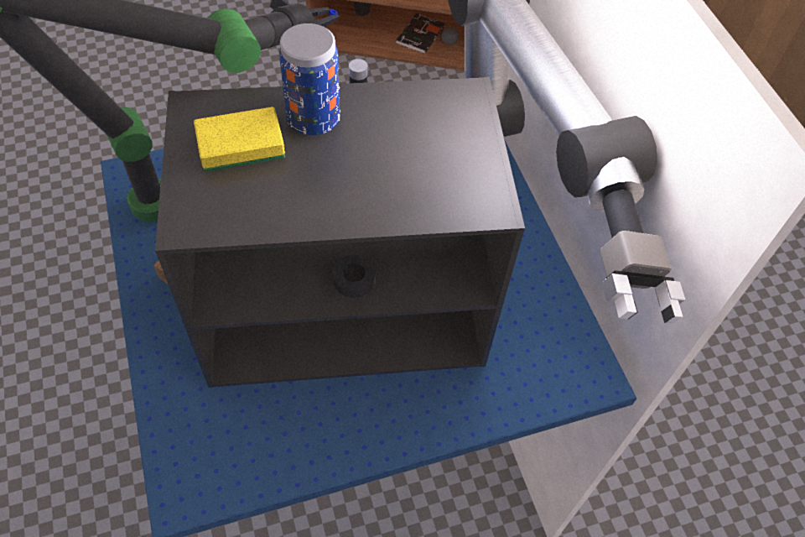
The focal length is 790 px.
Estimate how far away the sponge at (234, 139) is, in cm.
100.9
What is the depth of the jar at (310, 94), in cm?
101.1
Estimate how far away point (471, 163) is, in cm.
103.7
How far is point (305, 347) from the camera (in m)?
1.297
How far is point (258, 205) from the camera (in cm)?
98.4
